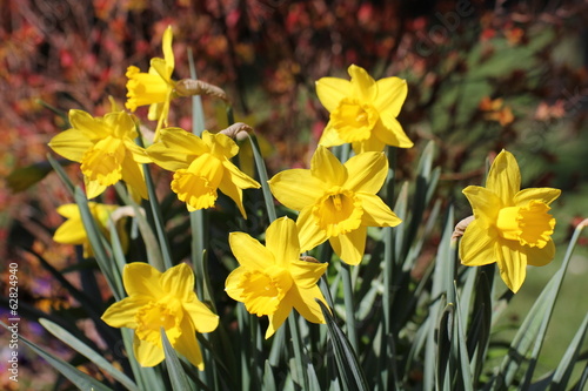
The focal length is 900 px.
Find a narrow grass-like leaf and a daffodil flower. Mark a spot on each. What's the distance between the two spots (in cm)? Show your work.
Narrow grass-like leaf: pixel (345, 356), depth ≈ 54.8 cm
Daffodil flower: pixel (508, 223), depth ≈ 53.4 cm
Offset in the image plane ≈ 12.5 cm
Depth offset = 54.8 - 53.4 = 1.4 cm
Distance = sqrt(offset in the image plane^2 + depth offset^2) = sqrt(12.5^2 + 1.4^2) = 12.6 cm
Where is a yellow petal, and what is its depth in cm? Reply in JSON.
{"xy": [505, 177], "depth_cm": 54.0}
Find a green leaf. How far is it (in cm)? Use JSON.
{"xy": [87, 352], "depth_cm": 62.7}
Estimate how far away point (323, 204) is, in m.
0.542
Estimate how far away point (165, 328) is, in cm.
58.0
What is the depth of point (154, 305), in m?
0.579
